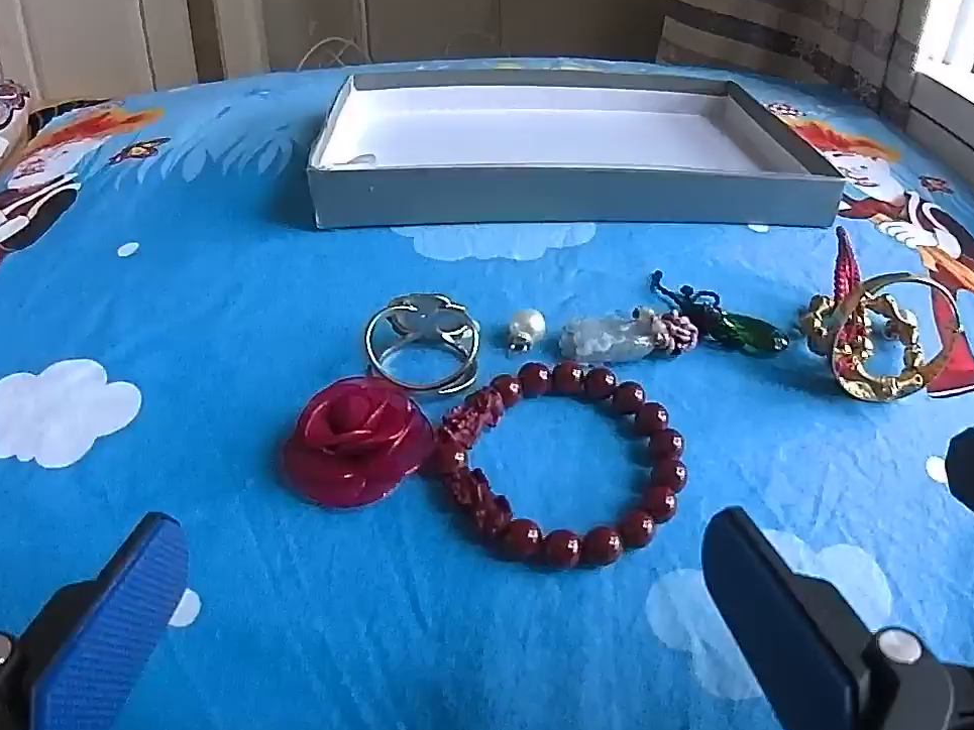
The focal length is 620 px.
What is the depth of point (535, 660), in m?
0.148
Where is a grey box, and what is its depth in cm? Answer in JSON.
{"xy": [501, 142], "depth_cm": 38.2}
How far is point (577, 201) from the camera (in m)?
0.298
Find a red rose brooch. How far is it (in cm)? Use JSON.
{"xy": [360, 434], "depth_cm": 18.3}
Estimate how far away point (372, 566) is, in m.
0.171
